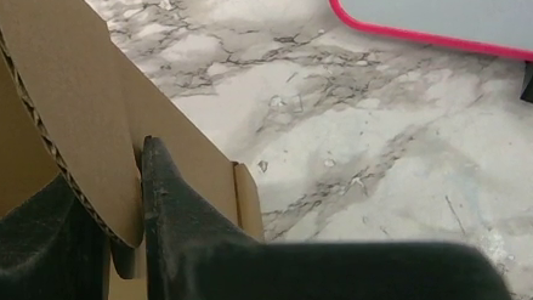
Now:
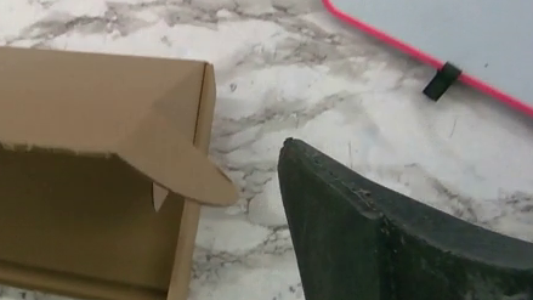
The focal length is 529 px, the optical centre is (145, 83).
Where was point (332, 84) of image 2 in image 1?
[390, 121]
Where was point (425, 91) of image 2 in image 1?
[525, 96]
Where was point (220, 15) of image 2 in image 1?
[212, 72]
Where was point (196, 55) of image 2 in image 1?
[200, 136]
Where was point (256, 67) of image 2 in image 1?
[283, 128]
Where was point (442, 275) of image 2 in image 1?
on the gripper
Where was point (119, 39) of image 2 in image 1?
hidden
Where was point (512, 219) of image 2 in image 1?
out of view
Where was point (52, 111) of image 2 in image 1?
out of view
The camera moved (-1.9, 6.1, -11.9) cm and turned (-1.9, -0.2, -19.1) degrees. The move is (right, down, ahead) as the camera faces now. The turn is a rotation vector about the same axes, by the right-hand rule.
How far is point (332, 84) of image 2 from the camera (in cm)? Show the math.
In image 1: (390, 121)
Lens distortion: small
Without the rotation = (390, 121) rotated by (1.9, 0.2, 19.1) degrees = (368, 182)
Parallax in y = 182 - 84 = 98 px
Pixels from centre = 182 - 83 = 99 px
Depth = (focal length * move down - pixels from centre * move ahead) / parallax = (529 * 6.1 - 99 * (-11.9)) / 98 = (3226.9 - (-1178.1)) / 98 = 4405 / 98 = 44.9 cm
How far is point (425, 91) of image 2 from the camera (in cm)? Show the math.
In image 1: (525, 96)
Lens distortion: small
Without the rotation = (525, 96) rotated by (1.9, 0.2, 19.1) degrees = (504, 203)
Parallax in y = 203 - 91 = 112 px
Pixels from centre = 203 - 83 = 120 px
Depth = (focal length * move down - pixels from centre * move ahead) / parallax = (529 * 6.1 - 120 * (-11.9)) / 112 = (3226.9 - (-1428)) / 112 = 4654.9 / 112 = 41.6 cm
